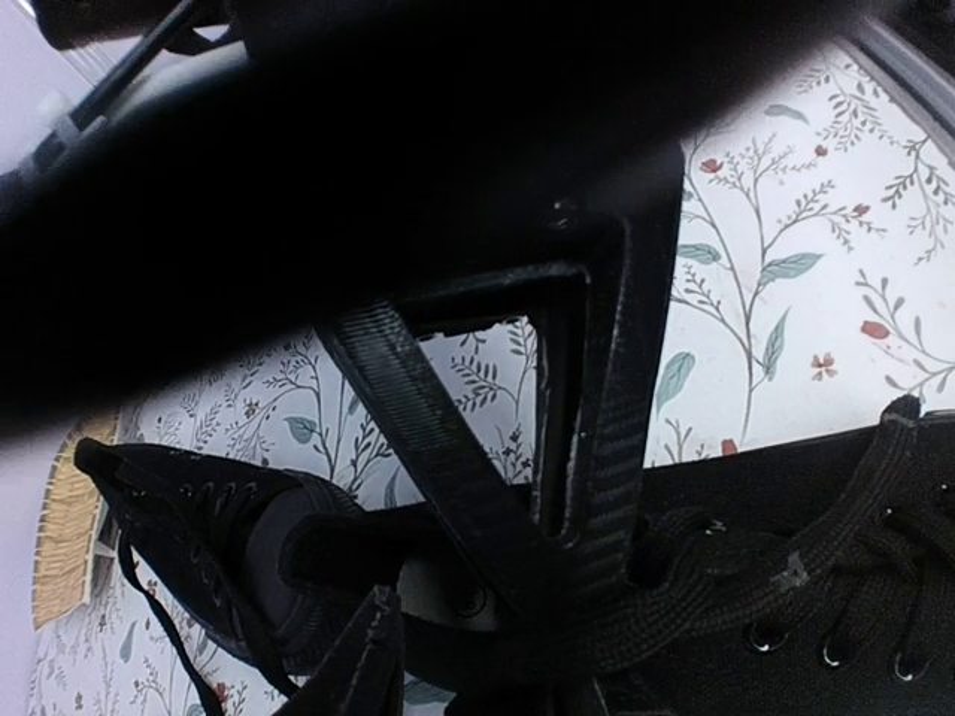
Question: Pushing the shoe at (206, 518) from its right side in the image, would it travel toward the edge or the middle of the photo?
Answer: The edge

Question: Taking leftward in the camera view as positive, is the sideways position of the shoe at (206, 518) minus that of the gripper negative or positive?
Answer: Positive

